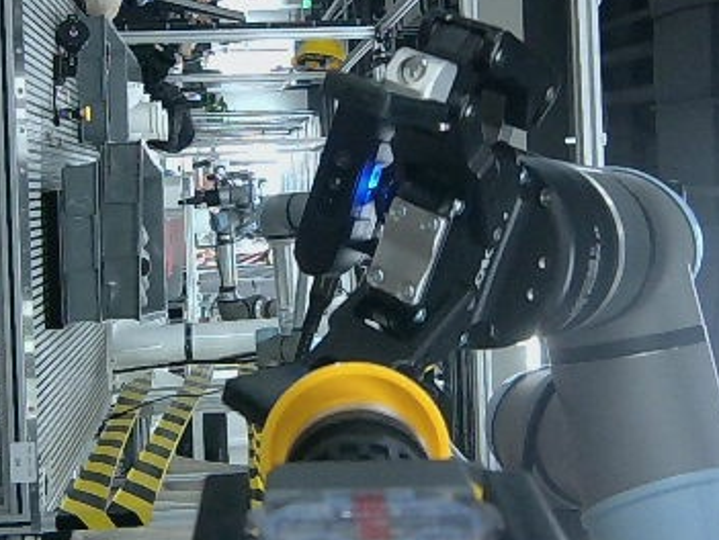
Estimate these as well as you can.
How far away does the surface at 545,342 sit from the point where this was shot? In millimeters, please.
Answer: 444
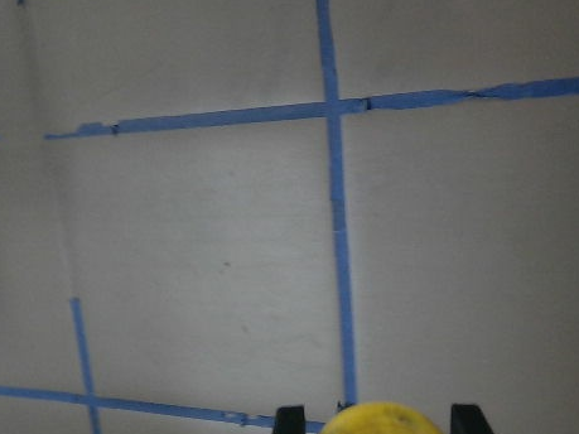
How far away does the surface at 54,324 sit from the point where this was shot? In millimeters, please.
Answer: 537
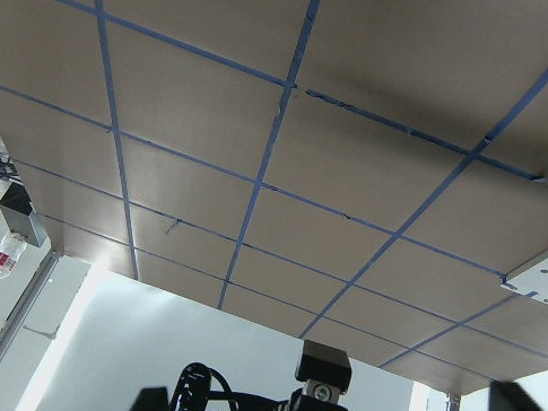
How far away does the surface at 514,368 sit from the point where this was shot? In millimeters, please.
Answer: 1190
